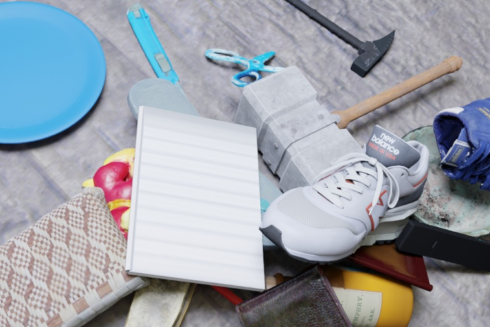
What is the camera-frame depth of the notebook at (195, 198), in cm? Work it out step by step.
Opposite edges: (194, 115), (194, 283)
Real size across the line of sight: about 18.1 cm
Size in pixels = 283 - 115 = 168 px
Focal length: about 590 px
Depth = focal length * real size / size in pixels = 590 * 18.1 / 168 = 63.6 cm
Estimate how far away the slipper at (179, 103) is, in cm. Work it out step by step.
Opposite edges: (127, 95), (274, 245)
Real size across the line of sight: about 24.7 cm
Size in pixels = sqrt((274 - 127)^2 + (245 - 95)^2) = 210 px
Depth = focal length * real size / size in pixels = 590 * 24.7 / 210 = 69.4 cm
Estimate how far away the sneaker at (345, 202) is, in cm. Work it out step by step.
Opposite edges: (282, 248), (425, 146)
Real size across the line of sight: about 18.2 cm
Size in pixels = sqrt((425 - 282)^2 + (248 - 146)^2) = 176 px
Depth = focal length * real size / size in pixels = 590 * 18.2 / 176 = 61.0 cm
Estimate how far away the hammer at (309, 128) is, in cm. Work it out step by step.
Opposite edges: (278, 183), (462, 61)
Real size across the line of sight: about 28.4 cm
Size in pixels = sqrt((462 - 278)^2 + (183 - 61)^2) = 221 px
Depth = focal length * real size / size in pixels = 590 * 28.4 / 221 = 75.8 cm
